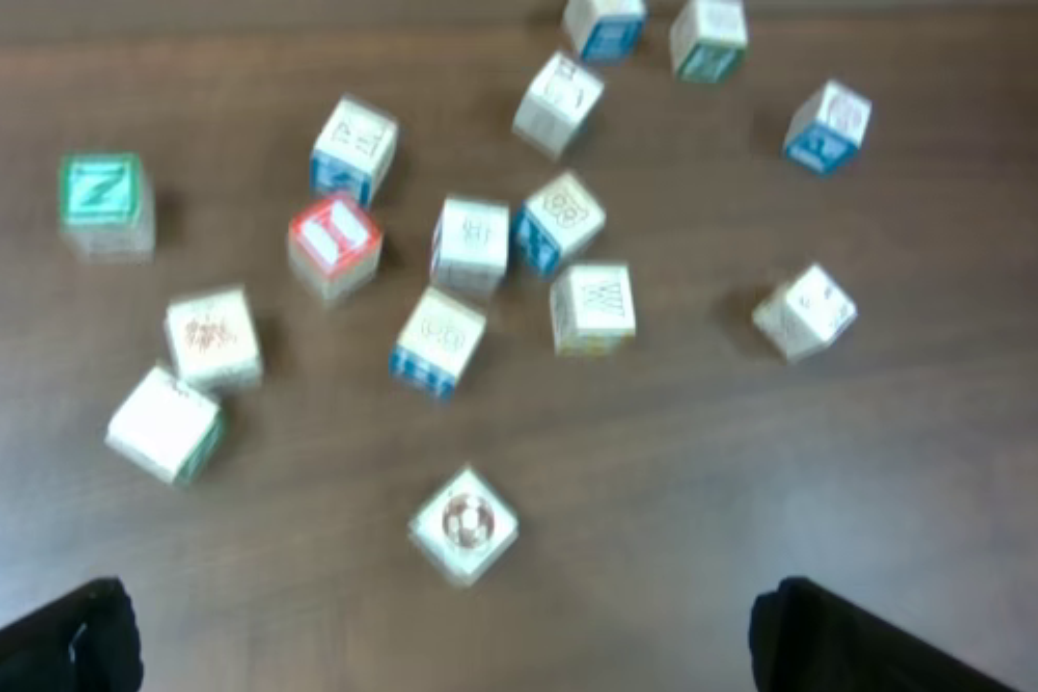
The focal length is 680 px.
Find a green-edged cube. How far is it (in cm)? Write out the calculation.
Position in the image: (711, 38)
Edges: (671, 41), (746, 41)
Apparent span = 746 - 671 = 75 px
Physical span: about 4.0 cm
Distance from the camera = focal length * physical span / apparent span = 680 * 4.0 / 75 = 36.3 cm
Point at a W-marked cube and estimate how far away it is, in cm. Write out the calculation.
Position in the image: (443, 331)
Edges: (414, 385), (458, 304)
Apparent span = sqrt((458 - 414)^2 + (385 - 304)^2) = 92 px
Physical span: about 4.0 cm
Distance from the camera = focal length * physical span / apparent span = 680 * 4.0 / 92 = 29.6 cm
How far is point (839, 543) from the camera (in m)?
0.324
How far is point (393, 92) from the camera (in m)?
0.349
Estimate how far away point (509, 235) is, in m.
0.334
